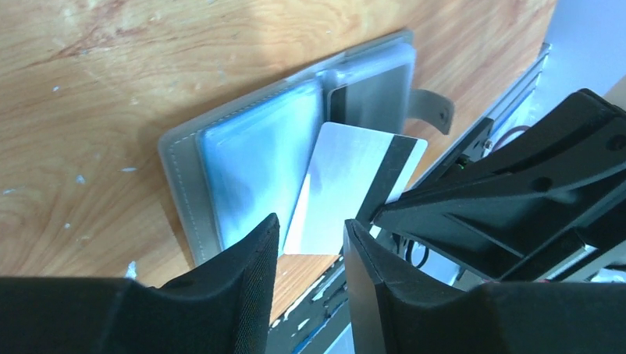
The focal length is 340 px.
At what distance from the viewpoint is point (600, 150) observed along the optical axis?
0.148 meters

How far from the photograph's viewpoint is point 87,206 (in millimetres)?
107

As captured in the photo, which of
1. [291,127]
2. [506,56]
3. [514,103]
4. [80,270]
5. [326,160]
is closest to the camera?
[80,270]

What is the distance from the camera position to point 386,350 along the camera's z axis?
0.064 metres

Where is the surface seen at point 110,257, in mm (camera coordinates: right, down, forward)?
(-74, 29, 121)

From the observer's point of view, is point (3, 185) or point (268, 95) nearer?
point (3, 185)

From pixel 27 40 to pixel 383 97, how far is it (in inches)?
5.71

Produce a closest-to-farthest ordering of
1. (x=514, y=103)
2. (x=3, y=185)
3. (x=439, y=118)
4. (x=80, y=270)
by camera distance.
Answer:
(x=3, y=185) < (x=80, y=270) < (x=439, y=118) < (x=514, y=103)

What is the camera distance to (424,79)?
0.798ft

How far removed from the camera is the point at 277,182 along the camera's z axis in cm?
15.3

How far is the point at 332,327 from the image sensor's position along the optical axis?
1.038ft

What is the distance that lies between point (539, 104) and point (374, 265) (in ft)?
2.039

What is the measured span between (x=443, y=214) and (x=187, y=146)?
13.4 centimetres

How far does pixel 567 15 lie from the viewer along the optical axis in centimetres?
46.3

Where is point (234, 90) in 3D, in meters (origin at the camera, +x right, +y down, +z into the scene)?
(-0.030, -0.033, 0.130)

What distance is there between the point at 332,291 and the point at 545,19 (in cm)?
41.6

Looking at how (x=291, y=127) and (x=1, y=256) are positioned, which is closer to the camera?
(x=1, y=256)

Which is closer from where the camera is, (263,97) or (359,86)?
(263,97)

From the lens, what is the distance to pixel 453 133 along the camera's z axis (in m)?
0.343

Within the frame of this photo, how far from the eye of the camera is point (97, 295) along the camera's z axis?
1.28 inches

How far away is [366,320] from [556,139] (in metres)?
0.144

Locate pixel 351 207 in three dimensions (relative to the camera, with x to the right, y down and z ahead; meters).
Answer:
(0.021, 0.016, 0.184)

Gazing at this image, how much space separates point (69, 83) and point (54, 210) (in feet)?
0.128
